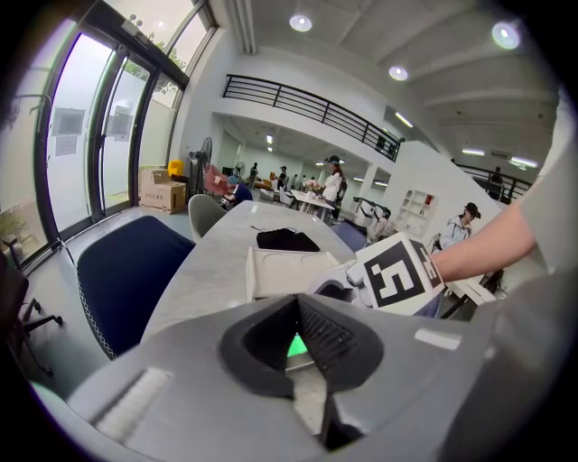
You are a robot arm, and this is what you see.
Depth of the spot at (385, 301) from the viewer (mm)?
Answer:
Close to 105 mm.
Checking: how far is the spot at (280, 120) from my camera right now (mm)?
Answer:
2975 mm from the camera.
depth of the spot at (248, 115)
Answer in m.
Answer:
It's 2.821 m away.
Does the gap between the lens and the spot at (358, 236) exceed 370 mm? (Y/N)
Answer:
Y
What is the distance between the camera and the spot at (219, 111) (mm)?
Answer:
About 2661 mm.
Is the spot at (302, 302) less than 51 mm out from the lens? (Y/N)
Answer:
N
